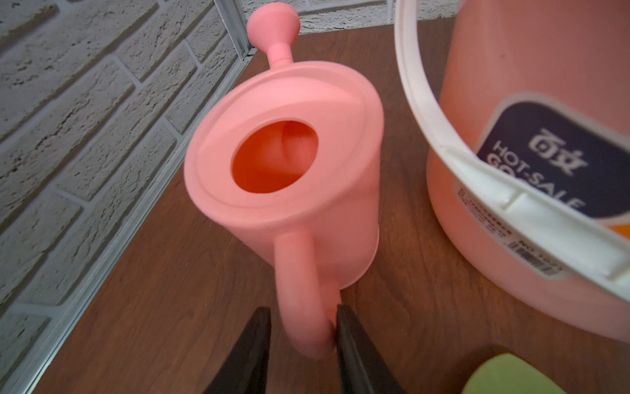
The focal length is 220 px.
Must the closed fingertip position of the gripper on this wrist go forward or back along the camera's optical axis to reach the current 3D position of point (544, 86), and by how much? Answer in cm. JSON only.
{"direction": "back", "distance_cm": 2.5}

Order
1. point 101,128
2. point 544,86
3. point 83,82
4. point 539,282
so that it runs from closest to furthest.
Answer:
point 544,86 → point 539,282 → point 83,82 → point 101,128

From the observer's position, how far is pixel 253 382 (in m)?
0.07

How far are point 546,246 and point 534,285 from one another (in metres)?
0.06

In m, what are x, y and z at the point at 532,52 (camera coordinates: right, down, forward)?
(0.074, -0.043, 0.072)

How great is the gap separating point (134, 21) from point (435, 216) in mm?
430

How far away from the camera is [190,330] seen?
18.8 cm

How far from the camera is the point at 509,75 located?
8.0 cm

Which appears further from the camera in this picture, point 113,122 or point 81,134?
point 113,122

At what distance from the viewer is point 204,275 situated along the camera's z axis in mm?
211

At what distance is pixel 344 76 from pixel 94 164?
1.120 feet

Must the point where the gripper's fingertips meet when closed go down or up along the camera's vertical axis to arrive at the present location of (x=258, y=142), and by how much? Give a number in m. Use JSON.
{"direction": "up", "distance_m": 0.075}

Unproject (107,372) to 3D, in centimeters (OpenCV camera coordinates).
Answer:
(-16.9, 14.2, 18.8)

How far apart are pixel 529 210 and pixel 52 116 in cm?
40.2

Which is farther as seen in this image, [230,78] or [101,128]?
[230,78]

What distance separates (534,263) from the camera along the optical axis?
3.73 inches

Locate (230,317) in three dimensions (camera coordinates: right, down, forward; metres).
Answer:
(-0.063, 0.096, 0.185)

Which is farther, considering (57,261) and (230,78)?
(230,78)

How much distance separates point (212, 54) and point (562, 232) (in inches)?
20.08

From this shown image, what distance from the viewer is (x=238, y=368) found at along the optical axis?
0.207ft

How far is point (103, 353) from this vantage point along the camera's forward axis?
198 mm

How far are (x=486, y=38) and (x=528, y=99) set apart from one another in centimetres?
2.9

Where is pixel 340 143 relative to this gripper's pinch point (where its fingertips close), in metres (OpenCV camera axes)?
(0.013, -0.069, -0.009)

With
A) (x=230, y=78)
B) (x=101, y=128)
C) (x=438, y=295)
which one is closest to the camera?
(x=438, y=295)

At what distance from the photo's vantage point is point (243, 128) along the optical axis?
4.25 inches

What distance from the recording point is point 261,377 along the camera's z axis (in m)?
0.08

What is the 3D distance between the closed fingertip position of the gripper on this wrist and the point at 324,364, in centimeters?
8.2
